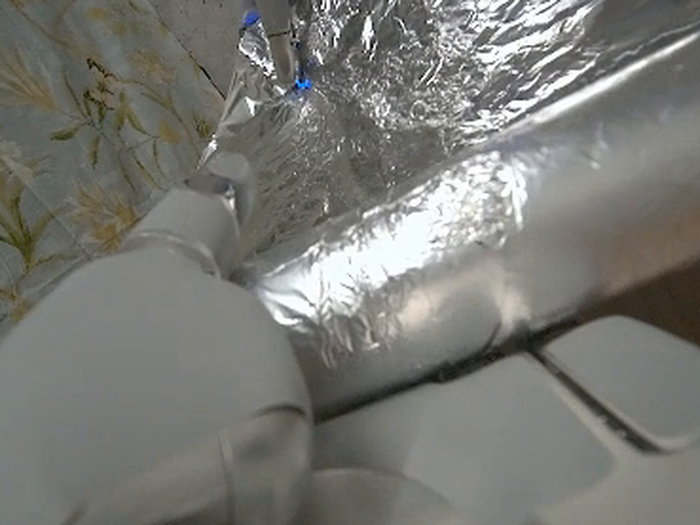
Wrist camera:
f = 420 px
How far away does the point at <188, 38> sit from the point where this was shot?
Roughly 37.1 inches
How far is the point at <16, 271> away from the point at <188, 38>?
Roughly 26.2 inches
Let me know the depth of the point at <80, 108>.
Roughly 24.0 inches
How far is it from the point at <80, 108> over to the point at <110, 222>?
Roughly 6.5 inches
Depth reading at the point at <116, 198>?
Roughly 23.7 inches
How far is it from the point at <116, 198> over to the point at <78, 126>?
Roughly 4.0 inches
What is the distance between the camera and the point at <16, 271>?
Roughly 18.2 inches
